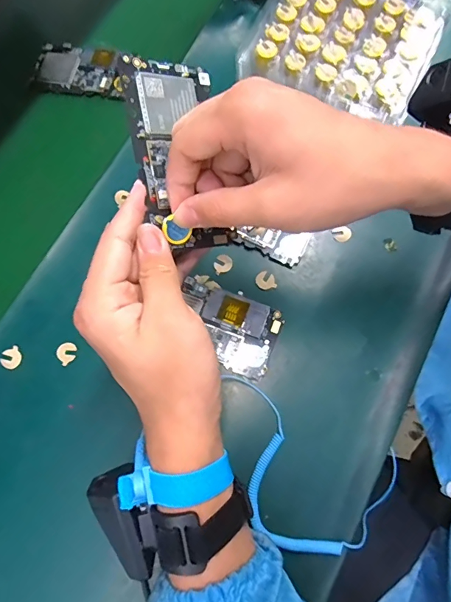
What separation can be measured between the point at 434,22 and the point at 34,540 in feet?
1.987

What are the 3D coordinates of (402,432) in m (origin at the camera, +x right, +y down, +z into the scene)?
(0.318, 0.236, 0.740)

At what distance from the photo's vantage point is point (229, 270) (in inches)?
15.69

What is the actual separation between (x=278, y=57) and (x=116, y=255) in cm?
28.7

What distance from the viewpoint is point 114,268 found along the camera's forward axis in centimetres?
23.8

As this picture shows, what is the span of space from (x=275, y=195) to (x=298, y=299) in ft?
0.602

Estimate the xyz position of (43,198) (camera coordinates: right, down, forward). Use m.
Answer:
(-0.218, -0.123, 0.493)

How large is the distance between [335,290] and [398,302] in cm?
6.1

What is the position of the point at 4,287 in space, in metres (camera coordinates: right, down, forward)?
(-0.248, -0.015, 0.464)

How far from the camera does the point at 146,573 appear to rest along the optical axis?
27.7 cm

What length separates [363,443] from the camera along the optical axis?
0.351 m

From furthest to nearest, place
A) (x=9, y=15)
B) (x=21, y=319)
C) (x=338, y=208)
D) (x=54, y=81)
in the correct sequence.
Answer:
(x=9, y=15) → (x=54, y=81) → (x=21, y=319) → (x=338, y=208)

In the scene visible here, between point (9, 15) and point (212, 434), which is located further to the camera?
point (9, 15)

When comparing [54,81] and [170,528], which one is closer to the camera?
[170,528]

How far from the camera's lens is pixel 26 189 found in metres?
0.483

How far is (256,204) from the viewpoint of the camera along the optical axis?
0.224 meters

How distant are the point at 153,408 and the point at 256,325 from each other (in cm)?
16.0

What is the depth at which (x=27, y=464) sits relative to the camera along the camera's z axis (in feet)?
1.179

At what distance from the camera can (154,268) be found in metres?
0.251

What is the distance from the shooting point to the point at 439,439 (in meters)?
0.483

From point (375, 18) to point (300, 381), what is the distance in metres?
0.360

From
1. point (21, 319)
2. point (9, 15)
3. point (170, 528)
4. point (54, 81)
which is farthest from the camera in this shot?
point (9, 15)

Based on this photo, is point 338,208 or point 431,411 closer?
point 338,208
